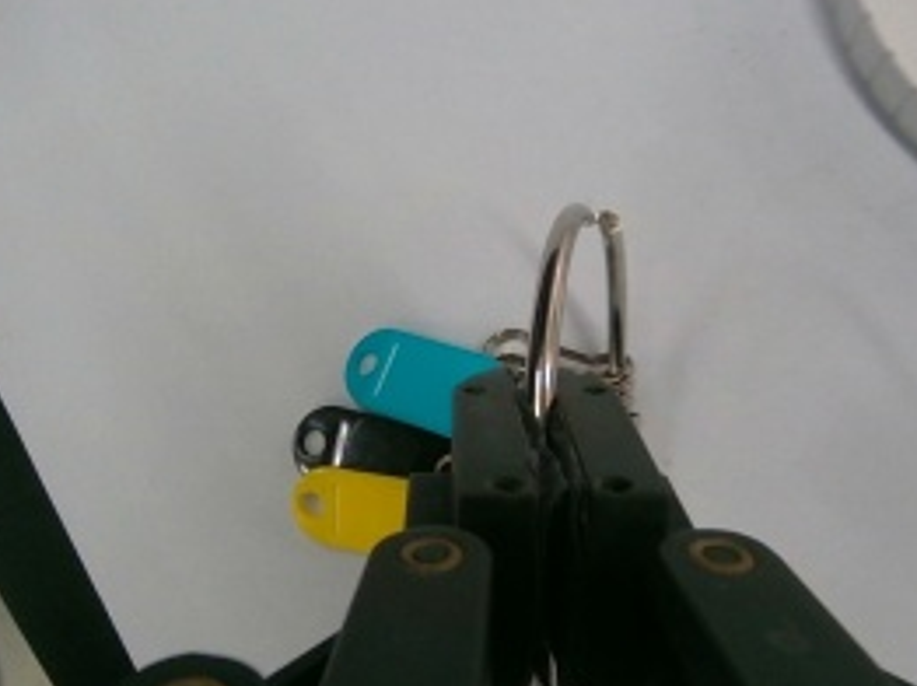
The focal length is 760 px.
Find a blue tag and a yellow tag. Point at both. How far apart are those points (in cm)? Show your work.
Blue tag: pixel (407, 369), depth ≈ 19.1 cm
Yellow tag: pixel (348, 502), depth ≈ 19.5 cm
Offset in the image plane ≈ 3.7 cm
Depth offset = 19.5 − 19.1 = 0.4 cm
Straight-line distance = √(offset in the image plane² + depth offset²) = √(3.7² + 0.4²) = 3.7 cm
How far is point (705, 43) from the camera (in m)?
0.19
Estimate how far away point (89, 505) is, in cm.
22.1
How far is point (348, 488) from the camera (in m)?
0.20
